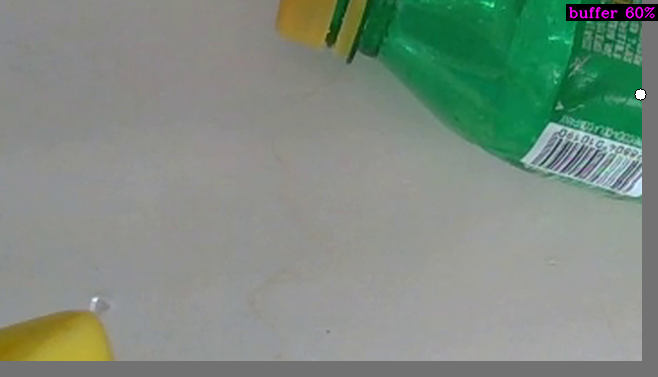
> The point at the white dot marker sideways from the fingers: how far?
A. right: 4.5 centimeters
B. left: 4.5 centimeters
A.
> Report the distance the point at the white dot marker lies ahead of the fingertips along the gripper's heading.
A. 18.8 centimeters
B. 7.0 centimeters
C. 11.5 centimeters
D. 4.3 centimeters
B.
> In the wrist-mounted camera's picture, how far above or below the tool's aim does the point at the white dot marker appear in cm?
up: 0.3 centimeters
